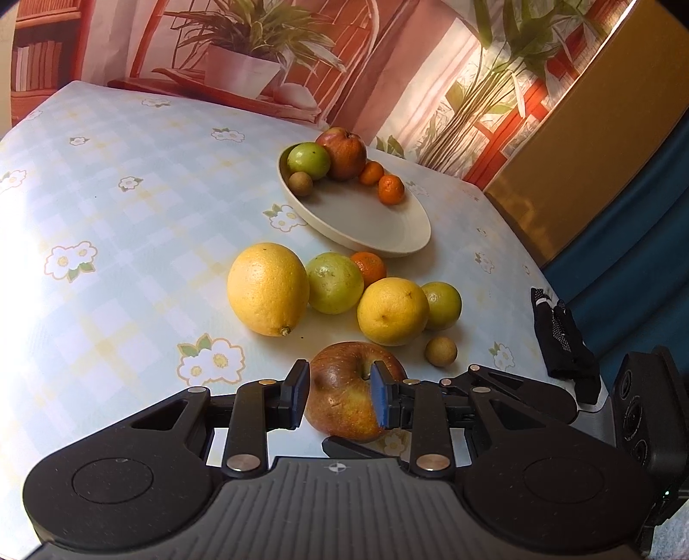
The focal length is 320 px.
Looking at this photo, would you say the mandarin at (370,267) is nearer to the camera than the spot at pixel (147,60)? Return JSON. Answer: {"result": true}
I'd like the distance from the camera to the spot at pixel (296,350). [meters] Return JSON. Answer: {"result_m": 0.231}
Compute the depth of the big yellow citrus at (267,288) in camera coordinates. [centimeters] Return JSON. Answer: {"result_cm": 18.8}
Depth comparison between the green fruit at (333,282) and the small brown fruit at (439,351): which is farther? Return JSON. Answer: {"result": "small brown fruit"}
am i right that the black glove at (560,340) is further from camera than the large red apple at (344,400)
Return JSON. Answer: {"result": true}
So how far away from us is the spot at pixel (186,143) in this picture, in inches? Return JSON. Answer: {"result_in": 12.5}
